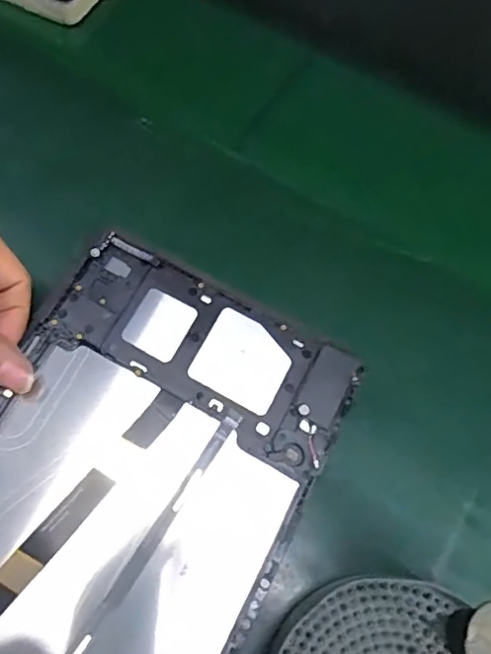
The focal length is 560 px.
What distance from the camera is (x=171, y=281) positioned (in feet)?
0.938

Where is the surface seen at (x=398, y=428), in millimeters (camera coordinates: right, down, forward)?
(75, 52, 306)

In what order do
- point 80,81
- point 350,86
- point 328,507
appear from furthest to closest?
point 350,86, point 80,81, point 328,507

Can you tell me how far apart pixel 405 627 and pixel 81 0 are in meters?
0.406

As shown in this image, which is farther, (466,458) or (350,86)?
(350,86)

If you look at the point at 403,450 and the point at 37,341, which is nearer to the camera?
the point at 37,341

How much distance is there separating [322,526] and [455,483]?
7.0 centimetres

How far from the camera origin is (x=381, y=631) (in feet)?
0.872

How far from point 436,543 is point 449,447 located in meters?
0.048

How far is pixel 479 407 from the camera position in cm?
31.2

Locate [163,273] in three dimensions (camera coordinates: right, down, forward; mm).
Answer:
(-44, -28, 286)

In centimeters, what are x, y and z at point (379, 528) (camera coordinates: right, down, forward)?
(6.2, 9.7, 28.8)

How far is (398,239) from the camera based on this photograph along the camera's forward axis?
1.143 feet

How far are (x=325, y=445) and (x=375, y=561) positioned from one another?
62mm

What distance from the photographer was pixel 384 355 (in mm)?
312

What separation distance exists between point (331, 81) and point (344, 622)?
33.2 cm

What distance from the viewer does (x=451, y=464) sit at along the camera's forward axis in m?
0.302

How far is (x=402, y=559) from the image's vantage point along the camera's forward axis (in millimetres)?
283

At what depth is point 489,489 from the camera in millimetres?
298

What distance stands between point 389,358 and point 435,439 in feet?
0.150

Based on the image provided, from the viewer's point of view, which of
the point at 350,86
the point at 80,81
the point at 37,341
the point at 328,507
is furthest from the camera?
the point at 350,86

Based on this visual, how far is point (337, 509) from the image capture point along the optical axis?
289 mm
